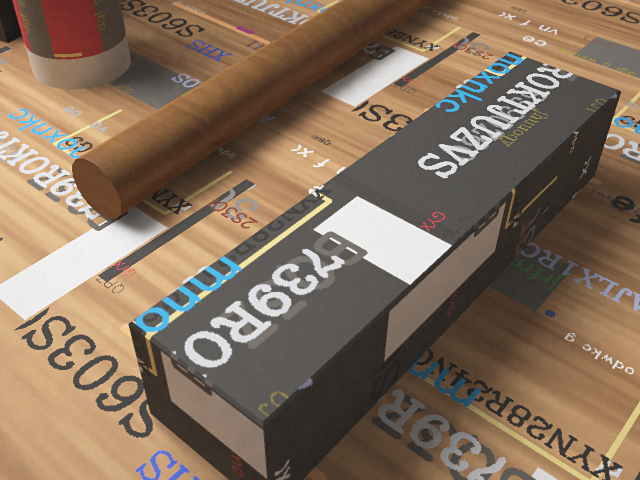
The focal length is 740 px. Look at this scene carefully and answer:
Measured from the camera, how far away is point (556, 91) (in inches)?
10.30

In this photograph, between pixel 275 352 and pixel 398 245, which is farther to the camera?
pixel 398 245

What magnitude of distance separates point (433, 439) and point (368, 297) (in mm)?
46

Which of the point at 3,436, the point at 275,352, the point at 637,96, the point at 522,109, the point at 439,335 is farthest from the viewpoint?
the point at 637,96

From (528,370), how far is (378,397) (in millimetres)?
47

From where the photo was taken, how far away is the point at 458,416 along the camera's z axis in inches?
8.08

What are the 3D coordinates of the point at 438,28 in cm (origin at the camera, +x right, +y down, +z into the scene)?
(6.2, -11.0, 38.4)

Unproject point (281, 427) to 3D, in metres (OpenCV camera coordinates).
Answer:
(-0.009, 0.042, 0.165)

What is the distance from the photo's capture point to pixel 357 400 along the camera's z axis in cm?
19.5

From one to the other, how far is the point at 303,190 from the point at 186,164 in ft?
0.148

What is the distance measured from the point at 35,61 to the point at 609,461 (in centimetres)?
28.3

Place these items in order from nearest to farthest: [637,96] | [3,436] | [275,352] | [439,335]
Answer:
[275,352], [3,436], [439,335], [637,96]

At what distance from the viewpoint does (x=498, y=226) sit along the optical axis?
0.729 ft

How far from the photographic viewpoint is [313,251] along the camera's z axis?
0.650 feet

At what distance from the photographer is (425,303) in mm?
202

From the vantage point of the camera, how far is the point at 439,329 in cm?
22.2

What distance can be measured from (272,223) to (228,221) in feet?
0.209

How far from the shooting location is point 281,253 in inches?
7.77

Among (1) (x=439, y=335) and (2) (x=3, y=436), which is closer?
(2) (x=3, y=436)

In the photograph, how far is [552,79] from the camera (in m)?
0.268

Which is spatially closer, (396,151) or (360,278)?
(360,278)

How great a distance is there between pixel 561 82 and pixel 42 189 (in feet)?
0.647

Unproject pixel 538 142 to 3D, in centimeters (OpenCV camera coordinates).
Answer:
(7.1, -3.2, 23.8)
